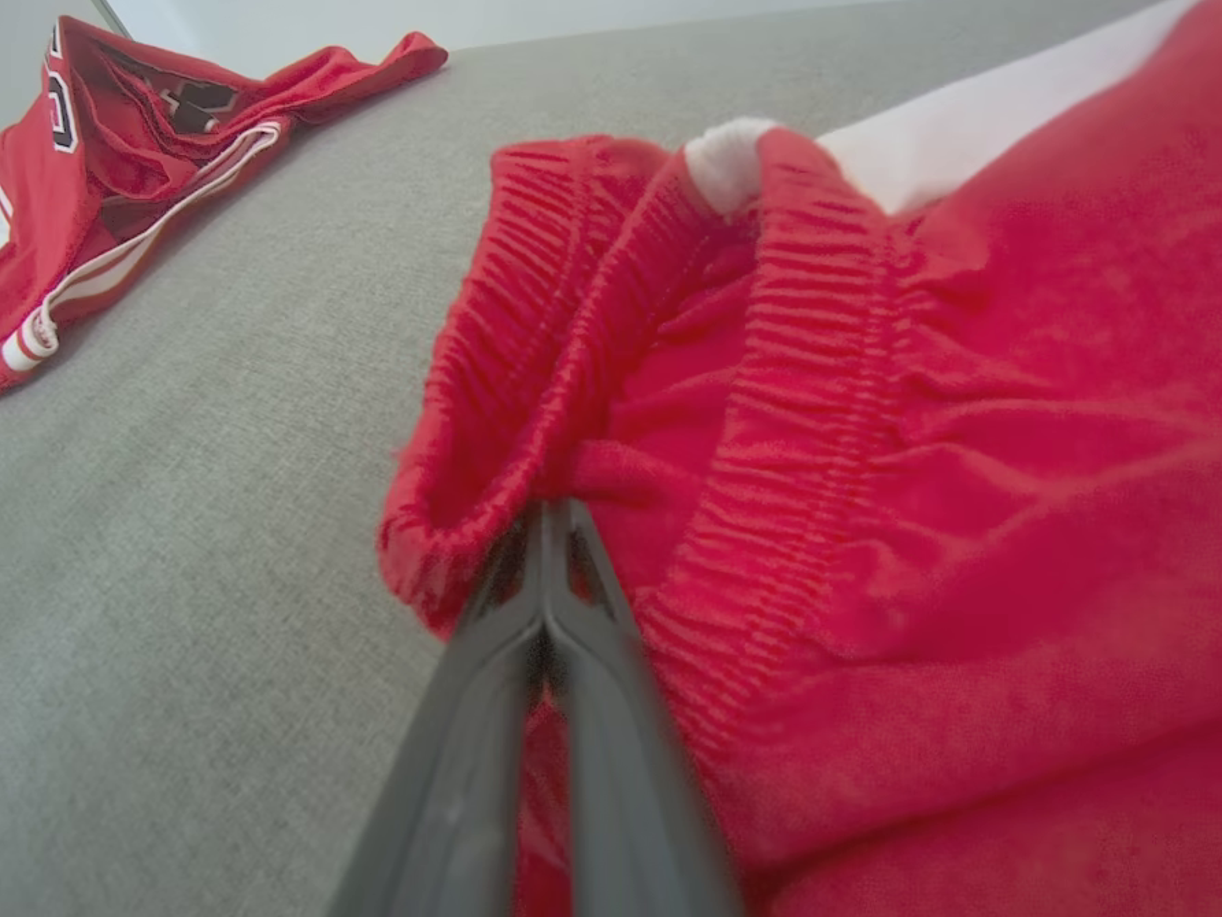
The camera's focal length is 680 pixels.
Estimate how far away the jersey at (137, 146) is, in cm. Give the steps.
Real size ≈ 10.0 cm
Opposite edges: (52, 34), (191, 217)
Size in the image = √((191 - 52)² + (217 - 34)²) = 230 px
Depth = focal length × real size / size in the image = 680 × 10.0 / 230 = 29.6 cm
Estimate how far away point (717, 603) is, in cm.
9.0
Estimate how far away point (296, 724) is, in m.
0.121
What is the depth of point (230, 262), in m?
0.260
